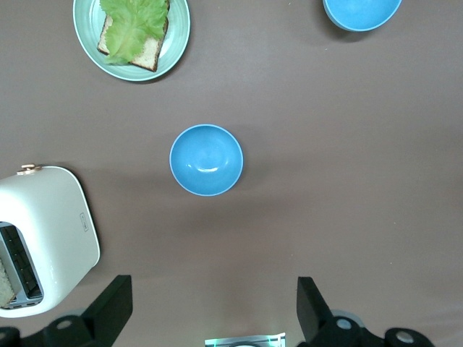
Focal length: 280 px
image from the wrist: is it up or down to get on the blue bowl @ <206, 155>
up

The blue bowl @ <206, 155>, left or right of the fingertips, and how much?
4.4 cm to the left

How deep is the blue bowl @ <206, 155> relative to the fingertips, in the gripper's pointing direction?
39.3 cm

